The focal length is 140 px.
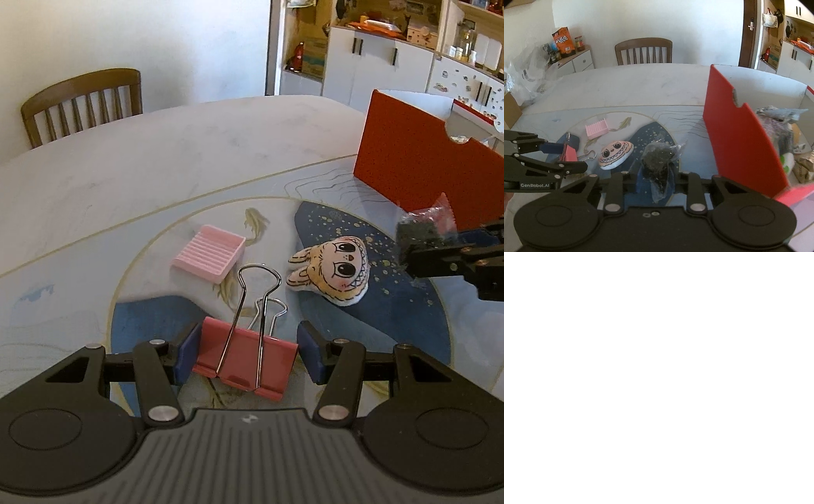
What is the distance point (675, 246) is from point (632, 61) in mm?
1258

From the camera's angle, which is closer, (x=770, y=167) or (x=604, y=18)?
(x=770, y=167)

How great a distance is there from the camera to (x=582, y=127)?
27.9cm

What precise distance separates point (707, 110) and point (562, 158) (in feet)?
0.840

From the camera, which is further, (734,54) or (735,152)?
(734,54)

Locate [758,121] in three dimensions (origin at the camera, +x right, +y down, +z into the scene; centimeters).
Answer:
(8.6, -0.9, 9.9)

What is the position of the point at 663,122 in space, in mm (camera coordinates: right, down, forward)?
(13, -19, 273)

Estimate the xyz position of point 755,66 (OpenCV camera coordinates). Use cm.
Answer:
(199.2, -132.4, 217.5)

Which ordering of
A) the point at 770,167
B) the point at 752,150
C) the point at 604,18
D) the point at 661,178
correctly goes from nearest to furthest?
1. the point at 770,167
2. the point at 752,150
3. the point at 661,178
4. the point at 604,18

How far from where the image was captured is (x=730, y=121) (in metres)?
0.152

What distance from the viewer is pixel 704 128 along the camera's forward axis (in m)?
0.255

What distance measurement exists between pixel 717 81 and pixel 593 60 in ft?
4.173

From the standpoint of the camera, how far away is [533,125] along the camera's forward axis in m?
0.303

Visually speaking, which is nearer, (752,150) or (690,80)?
(752,150)

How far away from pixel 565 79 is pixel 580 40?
0.700m

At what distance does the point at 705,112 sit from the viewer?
25.3cm

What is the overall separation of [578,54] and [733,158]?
1183 millimetres

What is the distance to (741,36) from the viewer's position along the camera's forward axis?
842mm

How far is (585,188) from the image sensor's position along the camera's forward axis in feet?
0.231

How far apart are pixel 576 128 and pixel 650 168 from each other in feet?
0.741

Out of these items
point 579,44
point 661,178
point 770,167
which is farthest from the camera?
point 579,44

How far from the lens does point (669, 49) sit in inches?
37.98

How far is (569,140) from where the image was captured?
0.829ft
